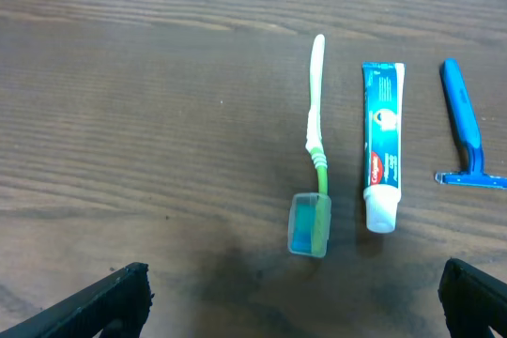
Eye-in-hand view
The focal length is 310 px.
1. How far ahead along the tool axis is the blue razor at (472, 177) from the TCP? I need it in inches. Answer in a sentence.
The forward distance from the fingertips along the gripper's axis to the blue razor at (472, 177) is 4.0 in.
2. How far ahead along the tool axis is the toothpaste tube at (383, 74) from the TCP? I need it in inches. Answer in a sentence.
The forward distance from the fingertips along the gripper's axis to the toothpaste tube at (383, 74) is 6.7 in.
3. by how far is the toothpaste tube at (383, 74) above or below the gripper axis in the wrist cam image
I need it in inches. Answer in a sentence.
Aligning the fingers with the toothpaste tube at (383, 74), as seen in the wrist camera, takes a vertical move of 1.4 in up.
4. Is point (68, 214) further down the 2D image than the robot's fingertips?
No.
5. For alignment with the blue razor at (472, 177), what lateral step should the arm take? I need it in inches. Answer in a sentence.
Laterally, the blue razor at (472, 177) lies away from the gripper tips by 4.7 in right.
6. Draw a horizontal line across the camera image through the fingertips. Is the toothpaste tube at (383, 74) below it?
No.
